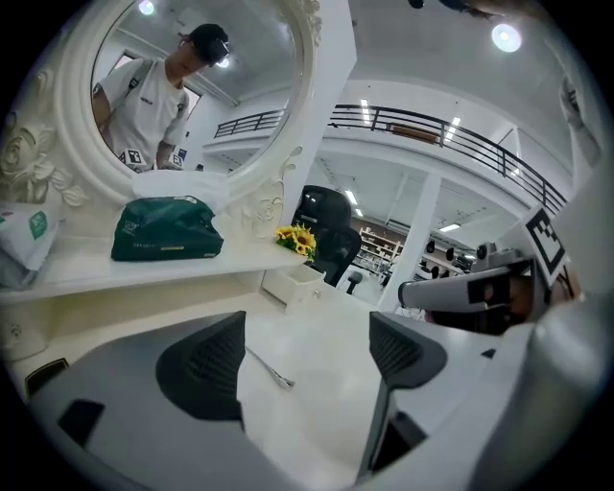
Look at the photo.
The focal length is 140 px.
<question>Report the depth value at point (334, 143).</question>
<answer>233.9 cm</answer>
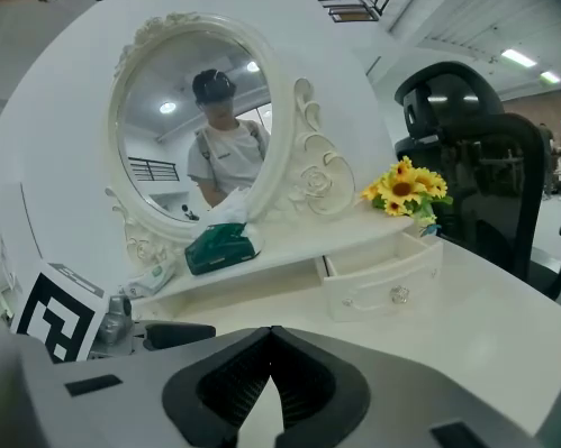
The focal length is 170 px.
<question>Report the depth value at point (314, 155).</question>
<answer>35.7 cm</answer>
